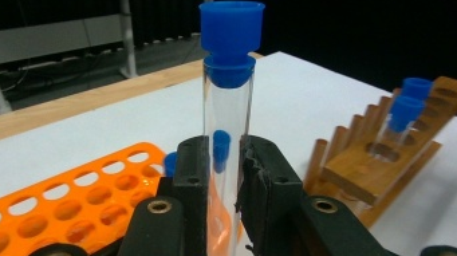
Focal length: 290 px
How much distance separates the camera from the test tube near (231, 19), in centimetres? 5.8 centimetres
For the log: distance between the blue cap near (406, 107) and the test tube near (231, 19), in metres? 0.171 metres
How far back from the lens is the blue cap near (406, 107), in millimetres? 178 millimetres
